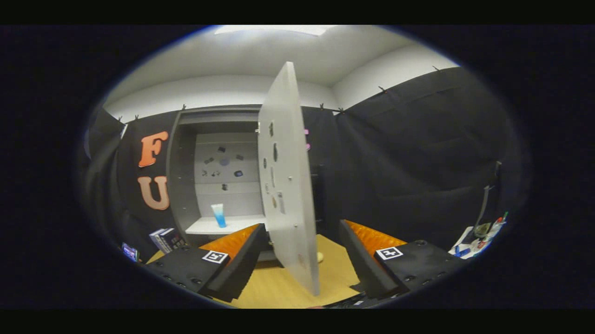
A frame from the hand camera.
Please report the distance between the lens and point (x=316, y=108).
Roughly 131.5 cm.
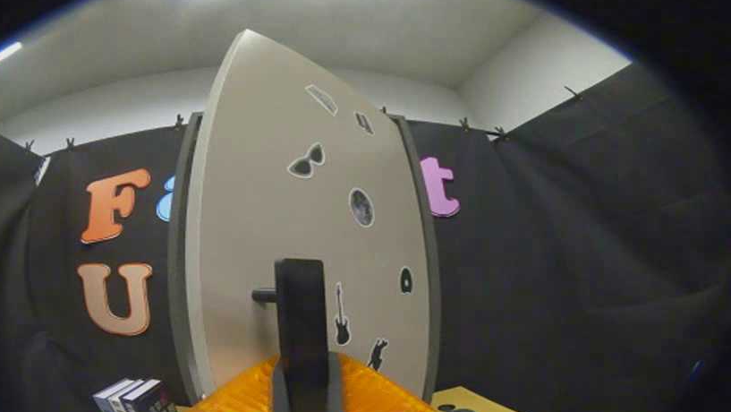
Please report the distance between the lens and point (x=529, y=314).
Roughly 98.0 cm.
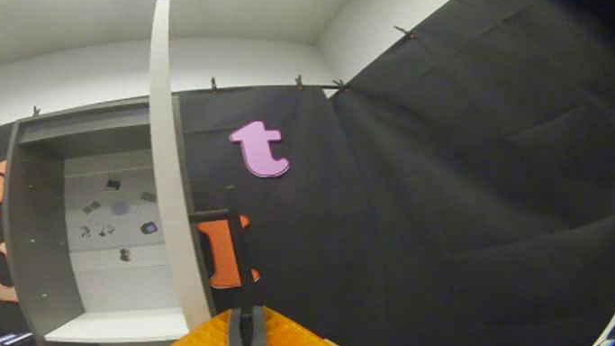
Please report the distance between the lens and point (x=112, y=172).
Roughly 70.9 cm.
